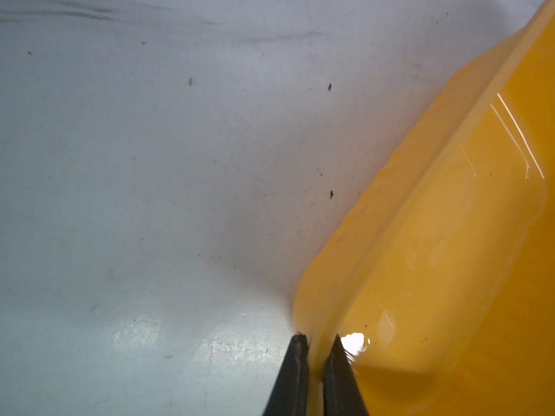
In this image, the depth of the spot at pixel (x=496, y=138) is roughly 15.3 cm.
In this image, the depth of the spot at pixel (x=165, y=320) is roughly 12.4 cm.
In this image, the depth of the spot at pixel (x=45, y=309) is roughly 11.3 cm.
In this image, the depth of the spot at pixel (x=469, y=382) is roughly 15.1 cm.
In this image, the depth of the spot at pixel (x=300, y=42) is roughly 13.0 cm.
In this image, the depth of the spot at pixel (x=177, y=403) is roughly 12.8 cm.
